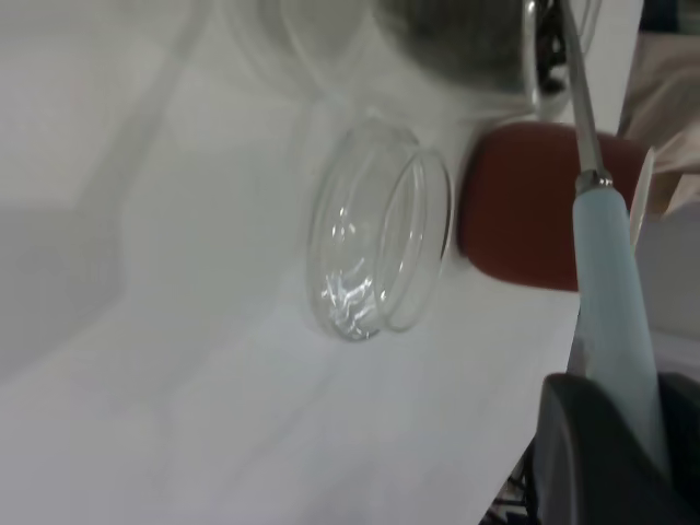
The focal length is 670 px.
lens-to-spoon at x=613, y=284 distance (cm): 12
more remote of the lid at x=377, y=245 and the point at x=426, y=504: point at x=426, y=504
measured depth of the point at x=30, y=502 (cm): 16
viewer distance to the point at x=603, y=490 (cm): 8
